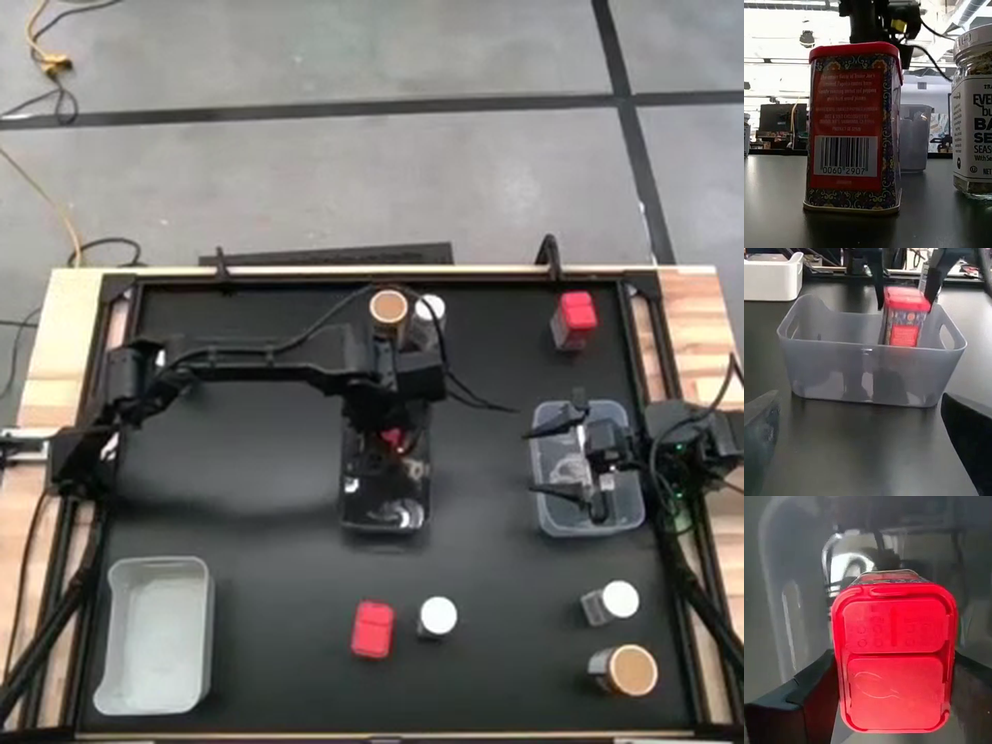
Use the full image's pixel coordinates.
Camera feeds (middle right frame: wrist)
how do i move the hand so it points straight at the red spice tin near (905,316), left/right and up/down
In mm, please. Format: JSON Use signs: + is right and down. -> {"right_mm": 62, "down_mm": 0}
